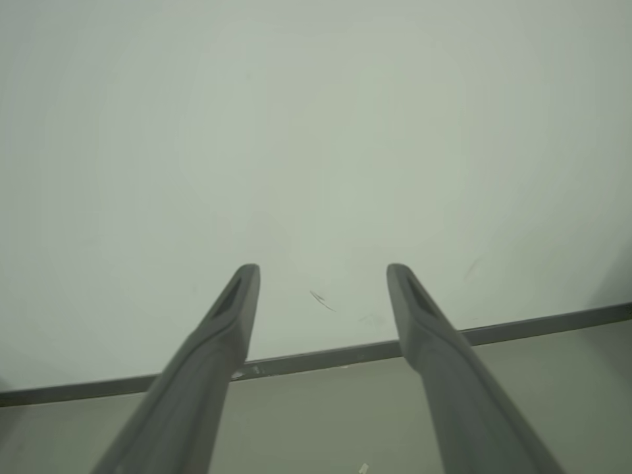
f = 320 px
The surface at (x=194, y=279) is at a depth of 0.512 m.
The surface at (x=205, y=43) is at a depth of 0.341 m.
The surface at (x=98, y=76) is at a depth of 0.359 m.
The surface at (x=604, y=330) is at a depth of 0.555 m.
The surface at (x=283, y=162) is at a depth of 0.412 m.
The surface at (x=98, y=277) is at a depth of 0.510 m.
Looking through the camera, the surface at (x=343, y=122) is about 0.384 m away.
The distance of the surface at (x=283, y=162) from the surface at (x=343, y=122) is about 0.092 m.
